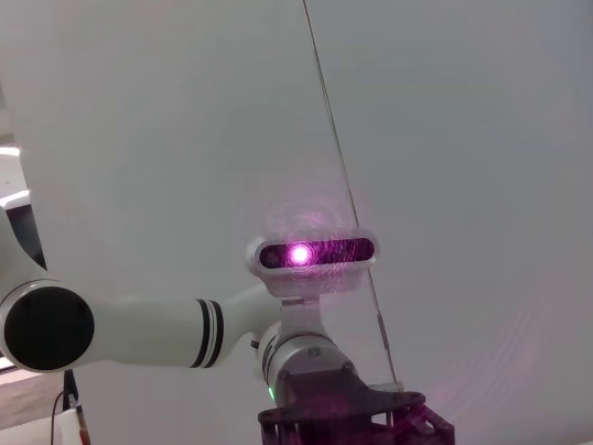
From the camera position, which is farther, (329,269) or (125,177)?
(125,177)

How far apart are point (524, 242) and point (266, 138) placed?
0.347m

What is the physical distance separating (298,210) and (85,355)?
38.6 centimetres

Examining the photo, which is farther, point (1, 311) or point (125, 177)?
point (125, 177)

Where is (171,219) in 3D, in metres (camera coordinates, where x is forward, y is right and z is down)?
(0.810, -0.151, -0.003)

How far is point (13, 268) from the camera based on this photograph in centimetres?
46.8

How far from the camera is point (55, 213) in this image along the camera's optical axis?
31.81 inches

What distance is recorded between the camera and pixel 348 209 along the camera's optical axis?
820 millimetres

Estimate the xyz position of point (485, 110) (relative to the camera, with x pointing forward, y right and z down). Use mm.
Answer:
(828, 235, -139)

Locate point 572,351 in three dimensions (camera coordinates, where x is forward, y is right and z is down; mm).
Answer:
(835, 345, 162)

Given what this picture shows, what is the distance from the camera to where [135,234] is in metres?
0.809

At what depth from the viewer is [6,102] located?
2.656 feet

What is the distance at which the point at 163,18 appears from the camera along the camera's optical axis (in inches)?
31.96

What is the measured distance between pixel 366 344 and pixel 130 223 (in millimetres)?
323

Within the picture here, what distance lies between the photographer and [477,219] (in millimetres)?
829

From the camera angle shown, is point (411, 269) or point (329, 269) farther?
point (411, 269)

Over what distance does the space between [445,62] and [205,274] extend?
0.395 meters

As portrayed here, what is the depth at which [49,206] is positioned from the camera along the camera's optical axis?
80.8 centimetres

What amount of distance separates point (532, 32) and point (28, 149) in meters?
0.632

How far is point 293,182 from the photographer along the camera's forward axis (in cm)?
81.6

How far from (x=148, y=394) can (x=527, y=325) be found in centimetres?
47.3
